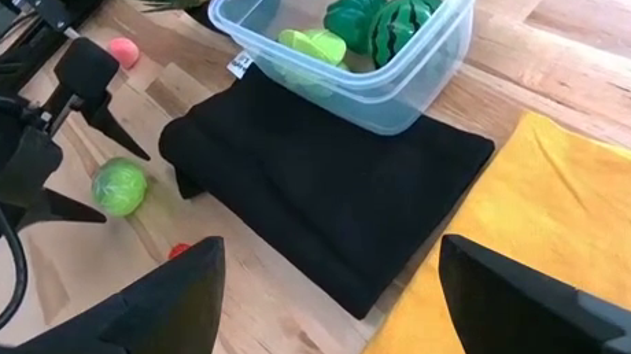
With the gripper as reference, the dark-striped green melon at pixel 403,14 sits to the right.
Measured left/right from the fingertips, the black cloth at pixel 343,192 sits 2.2 centimetres to the right.
Relative to the gripper, the yellow cloth at pixel 608,217 is on the right.
